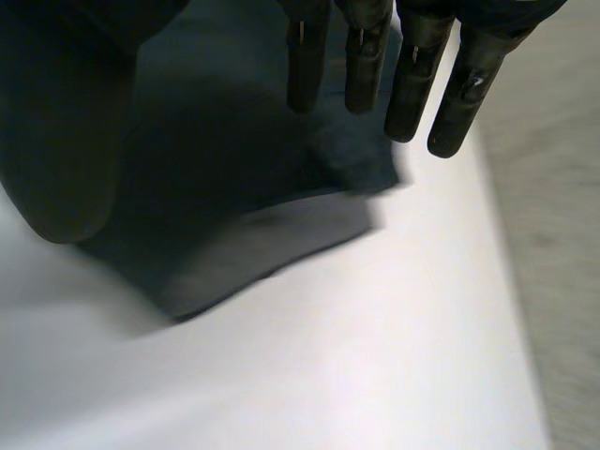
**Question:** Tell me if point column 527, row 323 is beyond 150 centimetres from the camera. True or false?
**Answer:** False

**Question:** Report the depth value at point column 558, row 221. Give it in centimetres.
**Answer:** 65 centimetres

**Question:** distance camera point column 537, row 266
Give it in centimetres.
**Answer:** 67 centimetres

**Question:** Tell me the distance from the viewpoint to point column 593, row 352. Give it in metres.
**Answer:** 0.60 metres

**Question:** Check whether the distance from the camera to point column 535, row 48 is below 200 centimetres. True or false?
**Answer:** True

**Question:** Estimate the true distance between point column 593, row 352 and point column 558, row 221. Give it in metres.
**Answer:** 0.22 metres

